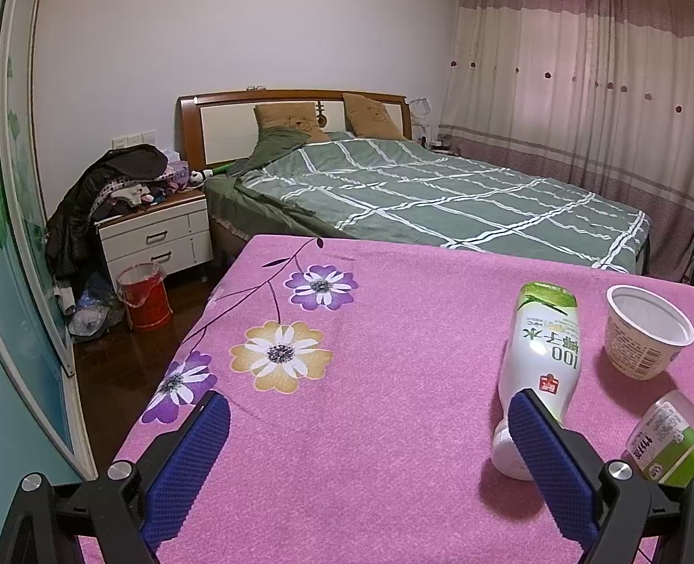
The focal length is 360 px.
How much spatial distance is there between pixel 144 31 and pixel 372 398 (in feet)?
7.353

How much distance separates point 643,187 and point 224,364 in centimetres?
306.9

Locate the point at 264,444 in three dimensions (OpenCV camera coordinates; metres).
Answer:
(-0.047, 0.091, 0.182)

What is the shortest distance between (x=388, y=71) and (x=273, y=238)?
2.826 meters

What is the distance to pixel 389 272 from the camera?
342mm

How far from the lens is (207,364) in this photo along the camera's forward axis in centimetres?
23.8

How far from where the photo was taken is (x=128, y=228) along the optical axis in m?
1.438

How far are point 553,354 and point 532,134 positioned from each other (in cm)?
315.6

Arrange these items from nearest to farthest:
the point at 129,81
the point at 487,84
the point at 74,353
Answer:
the point at 74,353, the point at 129,81, the point at 487,84

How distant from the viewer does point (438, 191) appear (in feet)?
4.894

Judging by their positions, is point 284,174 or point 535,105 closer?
point 284,174

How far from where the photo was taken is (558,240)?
987 millimetres

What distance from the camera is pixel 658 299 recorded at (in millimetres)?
240

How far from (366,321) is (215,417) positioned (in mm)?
195

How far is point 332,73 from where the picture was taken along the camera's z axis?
2.300 meters

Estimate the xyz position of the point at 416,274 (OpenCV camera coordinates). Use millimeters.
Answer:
(67, -8, 341)

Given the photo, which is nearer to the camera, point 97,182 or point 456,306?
point 456,306

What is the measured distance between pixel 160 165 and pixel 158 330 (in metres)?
0.817

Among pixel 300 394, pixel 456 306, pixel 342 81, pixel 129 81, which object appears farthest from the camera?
pixel 342 81

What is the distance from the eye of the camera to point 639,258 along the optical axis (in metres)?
1.066

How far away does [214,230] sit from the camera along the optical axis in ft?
5.820

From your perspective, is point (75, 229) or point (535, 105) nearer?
point (75, 229)

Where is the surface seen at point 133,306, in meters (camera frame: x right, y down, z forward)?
(-0.975, 0.101, 1.411)
